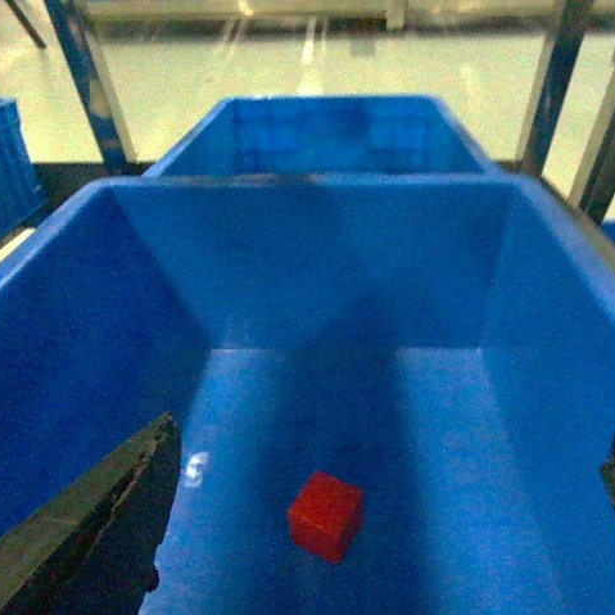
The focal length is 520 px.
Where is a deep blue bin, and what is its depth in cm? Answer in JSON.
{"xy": [292, 135], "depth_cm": 80.5}
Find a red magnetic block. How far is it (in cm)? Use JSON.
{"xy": [326, 512], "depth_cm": 31.8}
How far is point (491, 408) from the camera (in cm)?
43.8
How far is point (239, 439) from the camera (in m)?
0.415
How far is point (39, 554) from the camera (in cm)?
6.5
